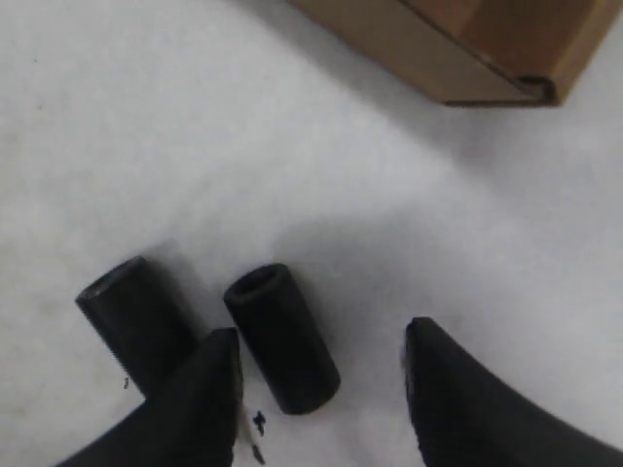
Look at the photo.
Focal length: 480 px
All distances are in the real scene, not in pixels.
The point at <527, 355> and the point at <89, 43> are 14 cm apart.
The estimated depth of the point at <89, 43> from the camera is 11 cm.
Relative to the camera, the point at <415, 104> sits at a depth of 12 cm.
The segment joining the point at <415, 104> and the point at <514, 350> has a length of 8 cm.
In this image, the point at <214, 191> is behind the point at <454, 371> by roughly 3 cm.
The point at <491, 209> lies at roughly 13 cm from the camera.
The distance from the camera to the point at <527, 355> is 14 cm.
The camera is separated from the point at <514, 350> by 14 cm.
